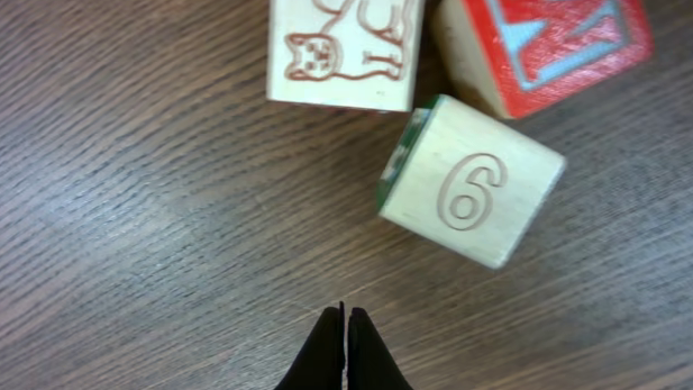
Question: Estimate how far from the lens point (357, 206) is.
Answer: Its depth is about 11.1 centimeters.

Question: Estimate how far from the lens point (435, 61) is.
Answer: Its depth is about 10.1 centimeters.

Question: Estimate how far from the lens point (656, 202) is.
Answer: Its depth is about 10.7 centimeters.

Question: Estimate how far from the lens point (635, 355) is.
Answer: Its depth is about 11.8 centimeters.

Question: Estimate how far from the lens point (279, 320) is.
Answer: Its depth is about 12.0 centimeters.

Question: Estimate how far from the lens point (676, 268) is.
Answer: Its depth is about 11.1 centimeters.

